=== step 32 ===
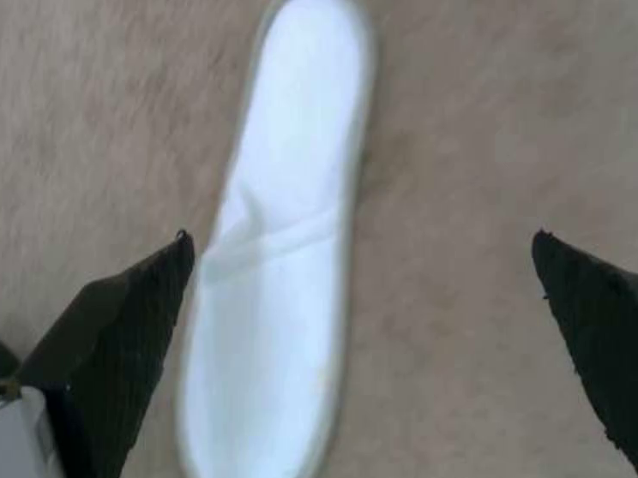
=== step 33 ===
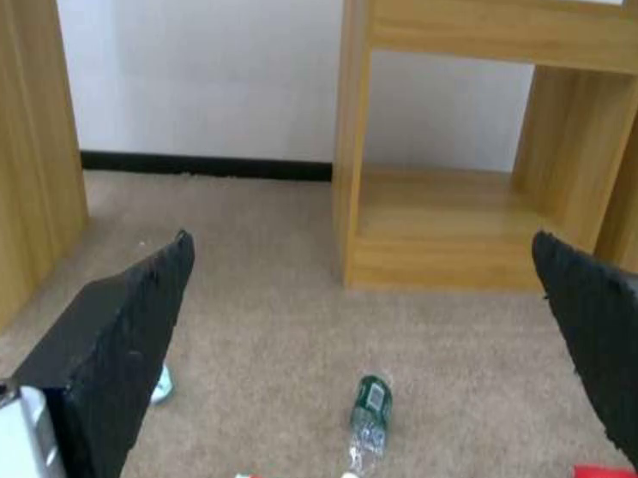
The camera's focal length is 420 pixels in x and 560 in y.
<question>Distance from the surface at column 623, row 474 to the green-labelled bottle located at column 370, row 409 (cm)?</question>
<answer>36.5 cm.</answer>
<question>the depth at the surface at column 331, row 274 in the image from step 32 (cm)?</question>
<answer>24.8 cm.</answer>
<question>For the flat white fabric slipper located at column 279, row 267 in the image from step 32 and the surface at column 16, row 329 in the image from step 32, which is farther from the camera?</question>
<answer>The surface at column 16, row 329 in the image from step 32.</answer>
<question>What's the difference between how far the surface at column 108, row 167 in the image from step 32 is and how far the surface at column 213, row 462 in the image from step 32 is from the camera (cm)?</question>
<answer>6.5 cm.</answer>
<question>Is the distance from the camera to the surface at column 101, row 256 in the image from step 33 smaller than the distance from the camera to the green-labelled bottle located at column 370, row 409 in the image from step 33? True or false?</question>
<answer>False.</answer>
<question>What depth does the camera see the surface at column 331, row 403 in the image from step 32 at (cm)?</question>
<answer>25.0 cm.</answer>
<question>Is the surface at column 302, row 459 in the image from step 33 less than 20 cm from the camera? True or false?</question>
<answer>False.</answer>
